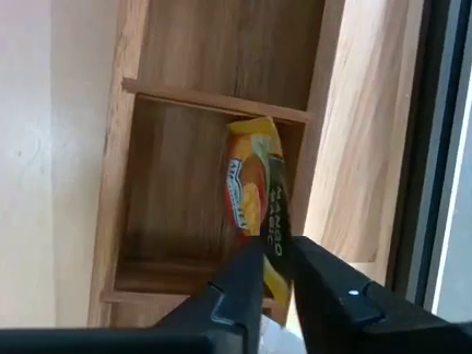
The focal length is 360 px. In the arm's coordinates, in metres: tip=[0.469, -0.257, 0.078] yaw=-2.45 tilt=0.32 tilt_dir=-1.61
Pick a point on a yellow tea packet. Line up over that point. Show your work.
Yellow tea packet: pixel (254, 179)
Going straight down, the gripper lands at: (280, 253)
Gap right in the image ~ -0.004 m
Gap up in the image ~ 0.022 m
Image right, in the arm's axes = (cos(yaw), sin(yaw)) = (cos(-2.45), sin(-2.45)) = (-0.770, -0.638)
Image up, in the arm's axes = (-sin(yaw), cos(yaw)) = (0.638, -0.770)
Move = gap right * image right + gap up * image up = -0.004 * (-0.770, -0.638) + 0.022 * (0.638, -0.770) = (0.017, -0.014) m
New position = tip + move = (0.469, -0.257) + (0.017, -0.014) = (0.486, -0.271) m
Length of the move = sqrt(0.017**2 + (-0.014)**2) = 0.022 m
Lined up before the move (within 0.02 m)? 0.022 >= 0.02, so no
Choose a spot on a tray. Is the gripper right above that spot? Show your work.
Tray: pixel (158, 164)
Going straight down, the gripper lands at: (280, 253)
Gap right in the image ~ -0.039 m
Gap up in the image ~ 0.025 m
Image right, in the arm's axes = (cos(yaw), sin(yaw)) = (cos(-2.45), sin(-2.45)) = (-0.770, -0.638)
Image up, in the arm's axes = (-sin(yaw), cos(yaw)) = (0.638, -0.770)
Move = gap right * image right + gap up * image up = -0.039 * (-0.770, -0.638) + 0.025 * (0.638, -0.770) = (0.046, 0.006) m
New position = tip + move = (0.469, -0.257) + (0.046, 0.006) = (0.515, -0.251) m
Length of the move = sqrt(0.046**2 + 0.006**2) = 0.046 m
Lined up (within 0.02 m)? 0.046 >= 0.02, so no
